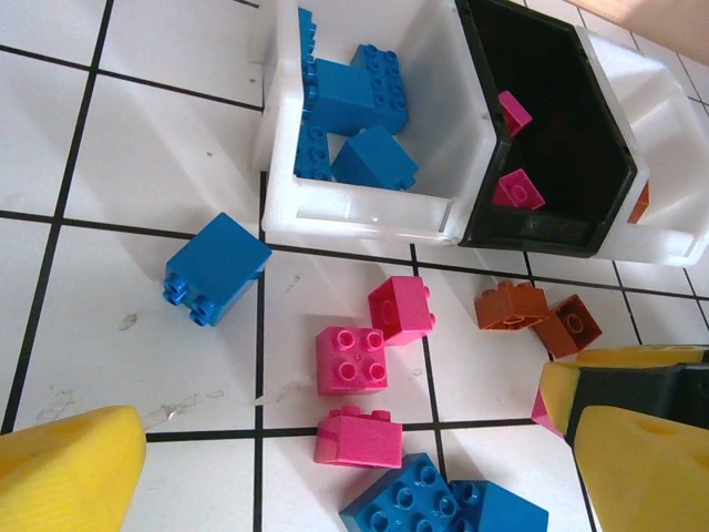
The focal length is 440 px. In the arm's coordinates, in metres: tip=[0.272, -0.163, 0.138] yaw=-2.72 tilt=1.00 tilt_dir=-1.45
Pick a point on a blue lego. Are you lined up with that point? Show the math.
Blue lego: pixel (217, 265)
Going straight down, the gripper lands at: (238, 461)
Gap right in the picture ≈ -0.025 m
Gap up in the picture ≈ 0.080 m
Picture right, in the arm's axes = (cos(yaw), sin(yaw)) = (cos(-2.72), sin(-2.72)) = (-0.912, -0.409)
Picture up, in the arm's axes = (-sin(yaw), cos(yaw)) = (0.409, -0.912)
Move = gap right × picture right + gap up × picture up = -0.025 × (-0.912, -0.409) + 0.080 × (0.409, -0.912) = (0.056, -0.063) m
Goal = tip + move = (0.272, -0.163) + (0.056, -0.063) = (0.328, -0.226) m
Length of the move = √(0.056² + (-0.063)²) = 0.084 m
Lined up (within 0.02 m)? 0.084 ≥ 0.02, so no
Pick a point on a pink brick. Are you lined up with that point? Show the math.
Pink brick: pixel (356, 438)
Going straight down, the gripper lands at: (238, 461)
Gap right in the picture ≈ 0.045 m
Gap up in the picture ≈ 0.009 m
Picture right, in the arm's axes = (cos(yaw), sin(yaw)) = (cos(-2.72), sin(-2.72)) = (-0.912, -0.409)
Picture up, in the arm's axes = (-sin(yaw), cos(yaw)) = (0.409, -0.912)
Move = gap right × picture right + gap up × picture up = 0.045 × (-0.912, -0.409) + 0.009 × (0.409, -0.912) = (-0.037, -0.027) m
Goal = tip + move = (0.272, -0.163) + (-0.037, -0.027) = (0.235, -0.190) m
Length of the move = √((-0.037)² + (-0.027)²) = 0.046 m
Lined up (within 0.02 m)? 0.046 ≥ 0.02, so no
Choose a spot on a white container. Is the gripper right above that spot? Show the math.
White container: pixel (449, 137)
Going straight down, the gripper lands at: (238, 461)
Gap right in the picture ≈ 0.094 m
Gap up in the picture ≈ 0.179 m
Picture right, in the arm's axes = (cos(yaw), sin(yaw)) = (cos(-2.72), sin(-2.72)) = (-0.912, -0.409)
Picture up, in the arm's axes = (-sin(yaw), cos(yaw)) = (0.409, -0.912)
Move = gap right × picture right + gap up × picture up = 0.094 × (-0.912, -0.409) + 0.179 × (0.409, -0.912) = (-0.013, -0.202) m
Goal = tip + move = (0.272, -0.163) + (-0.013, -0.202) = (0.259, -0.365) m
Length of the move = √((-0.013)² + (-0.202)²) = 0.202 m
Lined up (within 0.02 m)? 0.202 ≥ 0.02, so no
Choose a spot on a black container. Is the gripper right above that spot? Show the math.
Black container: pixel (572, 152)
Going straight down, the gripper lands at: (238, 461)
Gap right in the picture ≈ 0.210 m
Gap up in the picture ≈ 0.215 m
Picture right, in the arm's axes = (cos(yaw), sin(yaw)) = (cos(-2.72), sin(-2.72)) = (-0.912, -0.409)
Picture up, in the arm's axes = (-sin(yaw), cos(yaw)) = (0.409, -0.912)
Move = gap right × picture right + gap up × picture up = 0.210 × (-0.912, -0.409) + 0.215 × (0.409, -0.912) = (-0.104, -0.282) m
Goal = tip + move = (0.272, -0.163) + (-0.104, -0.282) = (0.168, -0.445) m
Length of the move = √((-0.104)² + (-0.282)²) = 0.301 m
Lined up (within 0.02 m)? 0.301 ≥ 0.02, so no
